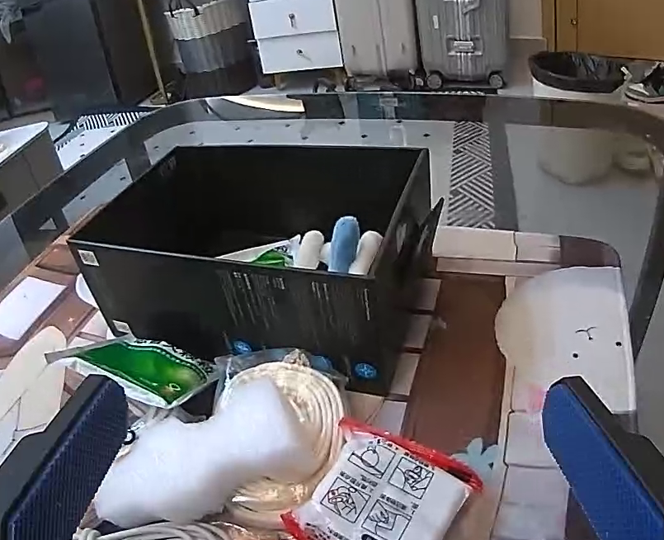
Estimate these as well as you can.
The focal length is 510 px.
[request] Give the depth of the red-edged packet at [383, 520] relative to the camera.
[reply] Approx. 16.1 cm.
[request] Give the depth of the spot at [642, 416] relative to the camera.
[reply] Approx. 20.1 cm.
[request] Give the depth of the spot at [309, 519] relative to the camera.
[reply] Approx. 16.3 cm.
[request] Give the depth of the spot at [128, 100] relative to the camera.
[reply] Approx. 219.7 cm.
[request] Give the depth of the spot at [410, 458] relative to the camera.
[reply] Approx. 18.0 cm.
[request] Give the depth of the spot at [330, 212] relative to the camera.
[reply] Approx. 32.0 cm.
